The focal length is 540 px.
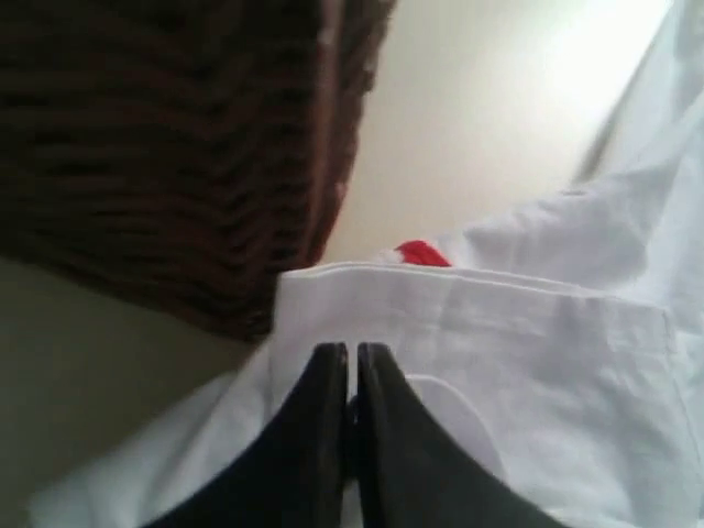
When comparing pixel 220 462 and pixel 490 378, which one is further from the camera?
pixel 490 378

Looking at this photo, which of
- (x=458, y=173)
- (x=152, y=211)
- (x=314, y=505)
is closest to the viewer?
(x=314, y=505)

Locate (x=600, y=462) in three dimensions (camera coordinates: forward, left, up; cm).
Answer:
(22.9, -10.5, -9.3)

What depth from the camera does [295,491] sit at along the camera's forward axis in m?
0.065

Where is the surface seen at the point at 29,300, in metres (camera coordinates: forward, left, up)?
(0.239, 0.140, -0.027)

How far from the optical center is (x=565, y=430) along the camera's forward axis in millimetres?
233

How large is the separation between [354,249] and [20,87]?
18.3 centimetres

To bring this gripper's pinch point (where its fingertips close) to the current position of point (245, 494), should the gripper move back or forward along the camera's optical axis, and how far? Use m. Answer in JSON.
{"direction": "back", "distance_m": 0.055}

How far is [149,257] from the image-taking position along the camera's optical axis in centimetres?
20.0

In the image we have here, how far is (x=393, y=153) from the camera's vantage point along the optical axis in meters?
0.312

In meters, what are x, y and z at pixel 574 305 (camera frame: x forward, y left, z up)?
(0.249, -0.103, -0.030)

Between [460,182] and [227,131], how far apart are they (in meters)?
0.211

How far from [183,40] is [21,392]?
0.191 metres

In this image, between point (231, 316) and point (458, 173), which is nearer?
point (231, 316)

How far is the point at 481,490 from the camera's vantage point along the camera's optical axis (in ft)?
0.218

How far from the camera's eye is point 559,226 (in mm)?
274

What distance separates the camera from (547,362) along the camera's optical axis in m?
0.242

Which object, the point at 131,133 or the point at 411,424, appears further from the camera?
the point at 131,133

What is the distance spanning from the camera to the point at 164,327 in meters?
0.243

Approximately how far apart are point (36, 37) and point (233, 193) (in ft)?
0.189

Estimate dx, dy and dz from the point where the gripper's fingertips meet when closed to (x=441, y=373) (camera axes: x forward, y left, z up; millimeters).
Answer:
(109, -37, -24)

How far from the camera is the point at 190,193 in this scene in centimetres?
14.5

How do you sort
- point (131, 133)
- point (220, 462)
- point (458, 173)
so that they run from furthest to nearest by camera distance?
point (458, 173) > point (220, 462) > point (131, 133)

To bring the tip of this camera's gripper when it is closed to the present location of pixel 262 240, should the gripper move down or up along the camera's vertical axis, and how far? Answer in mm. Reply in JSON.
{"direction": "up", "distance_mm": 32}

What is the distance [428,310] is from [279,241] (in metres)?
0.087

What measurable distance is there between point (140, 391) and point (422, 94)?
0.231 m

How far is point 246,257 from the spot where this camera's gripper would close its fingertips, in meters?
0.073
